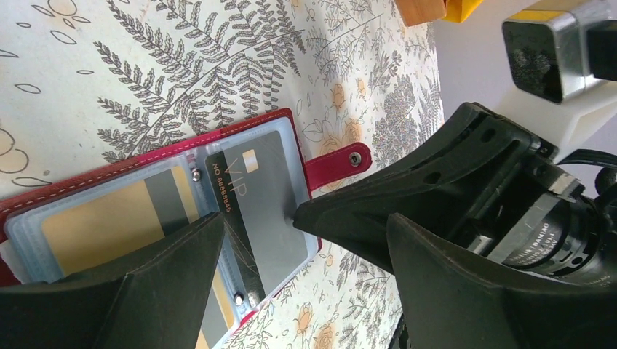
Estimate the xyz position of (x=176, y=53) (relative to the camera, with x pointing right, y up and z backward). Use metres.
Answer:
(-0.061, 0.057, -0.142)

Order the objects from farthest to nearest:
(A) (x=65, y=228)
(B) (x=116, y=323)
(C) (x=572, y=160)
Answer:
(C) (x=572, y=160)
(A) (x=65, y=228)
(B) (x=116, y=323)

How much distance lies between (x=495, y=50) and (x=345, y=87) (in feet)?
1.250

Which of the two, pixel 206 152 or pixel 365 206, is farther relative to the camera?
pixel 365 206

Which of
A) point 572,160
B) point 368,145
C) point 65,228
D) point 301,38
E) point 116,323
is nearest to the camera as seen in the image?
point 116,323

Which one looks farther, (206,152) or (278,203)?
(278,203)

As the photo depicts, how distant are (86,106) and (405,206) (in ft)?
0.505

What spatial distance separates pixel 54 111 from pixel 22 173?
0.023 meters

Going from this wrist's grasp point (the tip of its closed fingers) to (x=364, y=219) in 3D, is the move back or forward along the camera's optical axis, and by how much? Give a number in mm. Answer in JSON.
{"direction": "forward", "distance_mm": 30}

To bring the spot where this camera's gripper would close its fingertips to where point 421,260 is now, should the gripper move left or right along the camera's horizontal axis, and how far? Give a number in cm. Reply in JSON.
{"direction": "right", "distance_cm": 3.9}

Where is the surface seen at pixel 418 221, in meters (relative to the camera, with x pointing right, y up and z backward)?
(0.062, -0.025, -0.177)

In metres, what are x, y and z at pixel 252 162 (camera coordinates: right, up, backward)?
(-0.031, 0.008, -0.166)

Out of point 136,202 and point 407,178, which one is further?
point 407,178

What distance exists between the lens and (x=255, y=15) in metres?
0.182

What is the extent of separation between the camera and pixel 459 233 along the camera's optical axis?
165 millimetres

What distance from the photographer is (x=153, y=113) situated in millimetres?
134

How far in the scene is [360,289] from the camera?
294 millimetres

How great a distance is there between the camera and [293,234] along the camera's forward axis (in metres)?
0.192

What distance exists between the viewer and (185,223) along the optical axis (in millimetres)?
135

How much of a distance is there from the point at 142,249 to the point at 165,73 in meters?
0.082

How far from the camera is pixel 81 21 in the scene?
0.367 ft

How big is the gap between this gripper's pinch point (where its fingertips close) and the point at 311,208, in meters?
0.032

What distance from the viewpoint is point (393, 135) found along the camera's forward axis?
0.358 meters

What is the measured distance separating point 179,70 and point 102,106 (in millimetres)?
39

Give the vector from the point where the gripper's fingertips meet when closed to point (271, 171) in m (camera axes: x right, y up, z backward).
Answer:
(-0.020, 0.022, -0.028)

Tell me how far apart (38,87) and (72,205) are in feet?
0.134

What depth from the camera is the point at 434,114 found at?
1.640 ft
